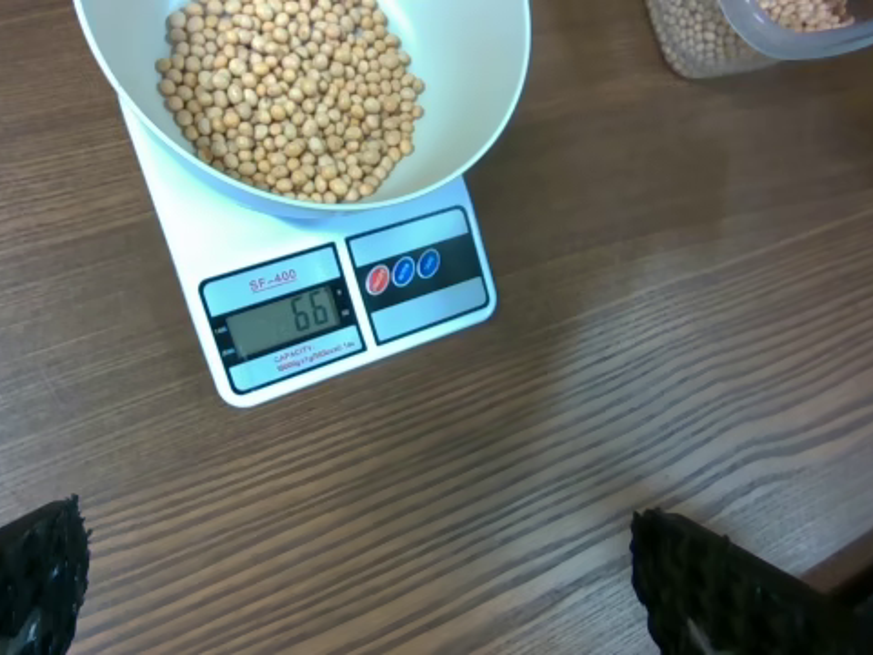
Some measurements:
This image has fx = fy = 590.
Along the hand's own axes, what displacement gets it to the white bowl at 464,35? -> 4.1 cm to the right, 7.4 cm up and 22.9 cm forward.
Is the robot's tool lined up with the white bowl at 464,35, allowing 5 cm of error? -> No.
